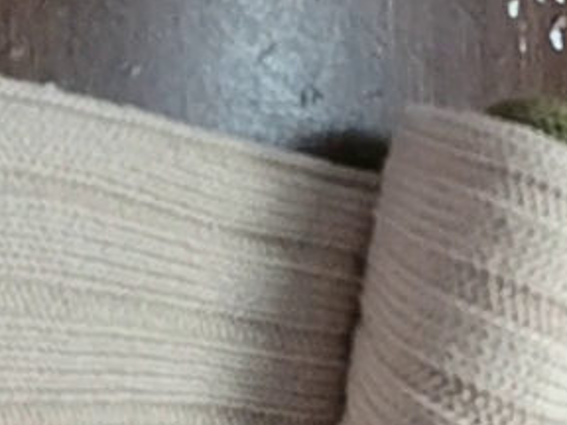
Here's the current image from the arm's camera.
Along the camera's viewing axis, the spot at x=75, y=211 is 3.0in out.
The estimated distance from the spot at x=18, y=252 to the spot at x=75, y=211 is 0.3in.
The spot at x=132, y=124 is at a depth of 3.2in.
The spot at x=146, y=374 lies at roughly 3.1in from the camera.
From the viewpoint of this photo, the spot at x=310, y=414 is 3.5in away.
